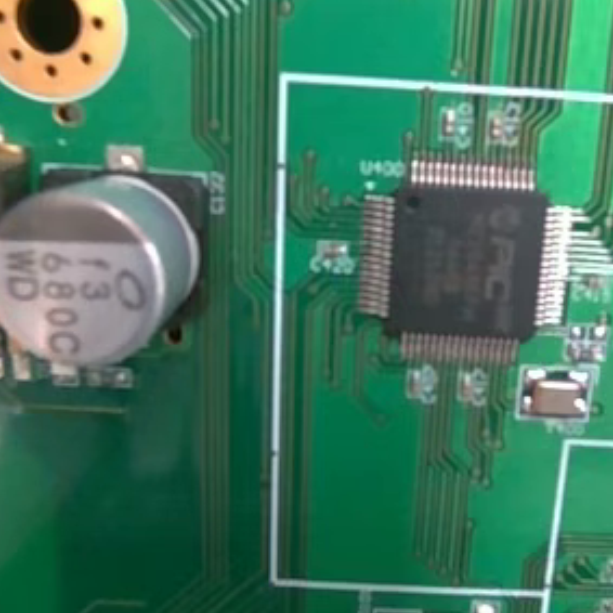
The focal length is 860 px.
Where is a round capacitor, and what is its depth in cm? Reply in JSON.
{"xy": [85, 274], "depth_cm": 4.6}
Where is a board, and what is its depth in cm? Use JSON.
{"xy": [323, 497], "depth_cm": 6.1}
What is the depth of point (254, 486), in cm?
6.0
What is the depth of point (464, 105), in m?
0.053
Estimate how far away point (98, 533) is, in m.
0.061
